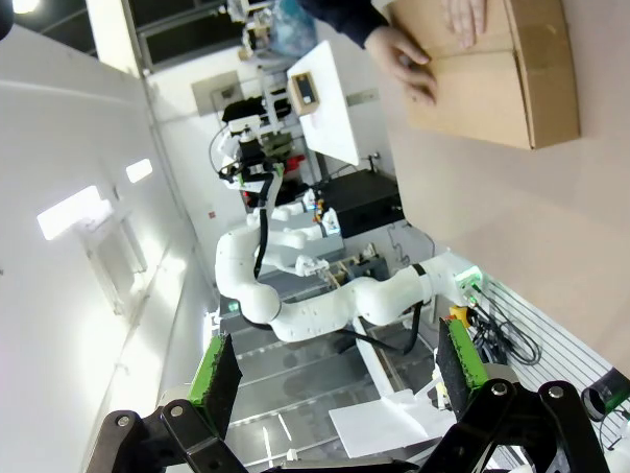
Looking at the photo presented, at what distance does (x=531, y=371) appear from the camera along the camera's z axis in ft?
3.004

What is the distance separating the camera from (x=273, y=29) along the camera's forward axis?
4.280 meters

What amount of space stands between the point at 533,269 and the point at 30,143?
9.719 feet

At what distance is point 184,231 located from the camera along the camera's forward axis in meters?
6.041

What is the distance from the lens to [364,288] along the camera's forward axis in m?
1.075

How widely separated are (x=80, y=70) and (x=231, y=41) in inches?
133.23

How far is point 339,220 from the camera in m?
2.854

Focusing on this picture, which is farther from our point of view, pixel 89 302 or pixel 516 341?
pixel 89 302

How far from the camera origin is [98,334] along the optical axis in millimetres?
2477

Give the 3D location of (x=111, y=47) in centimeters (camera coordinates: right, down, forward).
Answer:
(-316.5, -295.0, 481.9)

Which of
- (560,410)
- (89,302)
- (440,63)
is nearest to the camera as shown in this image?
(560,410)

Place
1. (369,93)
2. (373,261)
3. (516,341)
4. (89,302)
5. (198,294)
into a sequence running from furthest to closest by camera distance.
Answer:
(198,294) > (373,261) > (89,302) > (369,93) > (516,341)

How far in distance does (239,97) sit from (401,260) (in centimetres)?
410.9

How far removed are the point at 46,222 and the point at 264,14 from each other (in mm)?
3811

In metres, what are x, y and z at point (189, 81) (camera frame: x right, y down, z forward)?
(-2.200, -2.710, 6.060)

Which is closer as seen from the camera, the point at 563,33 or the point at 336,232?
the point at 563,33

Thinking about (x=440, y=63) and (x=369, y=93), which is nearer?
(x=440, y=63)

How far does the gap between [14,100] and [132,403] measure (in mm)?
2447

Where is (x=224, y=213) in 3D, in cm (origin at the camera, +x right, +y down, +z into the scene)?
(-158.0, -40.6, 654.5)

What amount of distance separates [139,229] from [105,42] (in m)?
3.223

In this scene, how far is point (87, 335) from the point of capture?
2.307 metres

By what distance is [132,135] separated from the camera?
15.501ft

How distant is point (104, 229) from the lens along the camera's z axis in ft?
10.363
